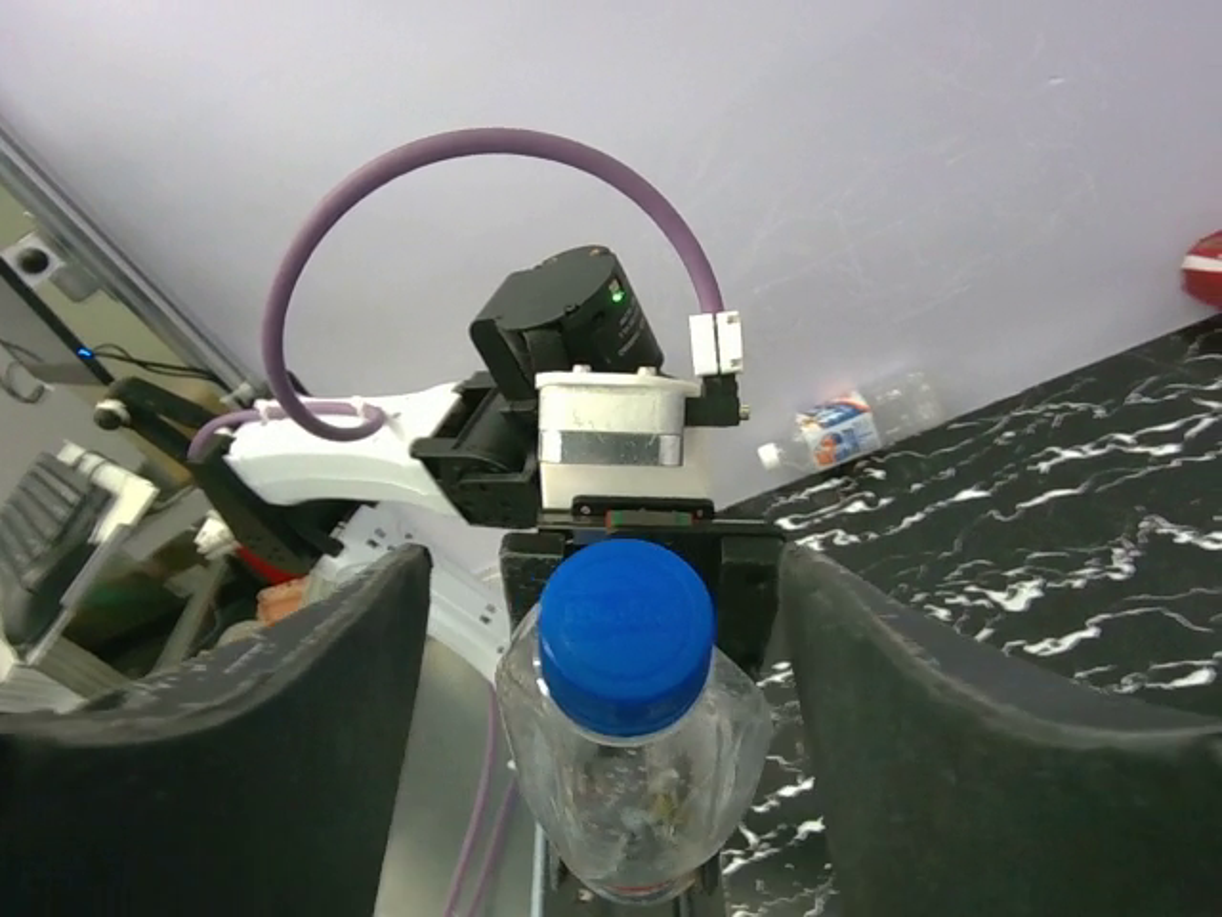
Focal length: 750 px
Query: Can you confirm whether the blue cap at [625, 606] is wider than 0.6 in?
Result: yes
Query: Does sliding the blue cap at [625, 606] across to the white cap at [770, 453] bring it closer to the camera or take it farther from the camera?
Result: farther
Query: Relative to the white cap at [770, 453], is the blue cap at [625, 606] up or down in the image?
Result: down
